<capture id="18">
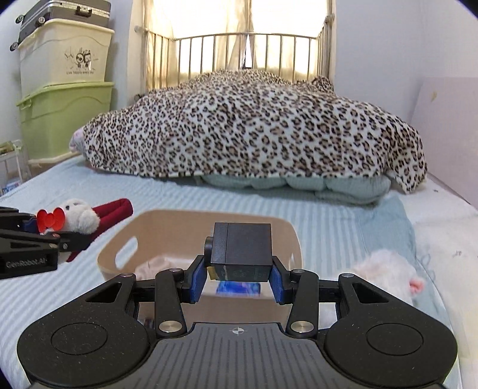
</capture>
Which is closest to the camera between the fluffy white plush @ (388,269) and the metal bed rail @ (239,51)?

The fluffy white plush.

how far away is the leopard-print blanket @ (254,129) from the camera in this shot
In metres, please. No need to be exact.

0.66 metres.

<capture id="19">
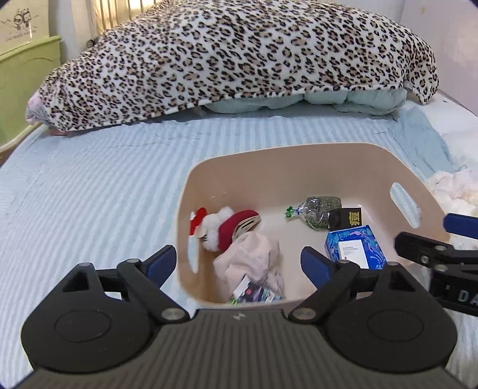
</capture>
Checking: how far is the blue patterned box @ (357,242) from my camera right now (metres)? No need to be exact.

0.25 metres.

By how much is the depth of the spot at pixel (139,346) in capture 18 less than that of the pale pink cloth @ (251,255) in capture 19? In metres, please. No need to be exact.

0.18 metres.

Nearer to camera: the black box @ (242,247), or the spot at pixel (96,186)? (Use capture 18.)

The black box @ (242,247).

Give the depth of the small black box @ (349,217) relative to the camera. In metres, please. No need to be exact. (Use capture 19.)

0.29 metres.

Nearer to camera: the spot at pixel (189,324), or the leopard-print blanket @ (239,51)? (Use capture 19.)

The spot at pixel (189,324).

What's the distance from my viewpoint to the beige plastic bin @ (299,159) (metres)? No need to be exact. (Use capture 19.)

0.30 metres.

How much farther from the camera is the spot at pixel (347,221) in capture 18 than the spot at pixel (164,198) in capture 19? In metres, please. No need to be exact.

0.22 metres.

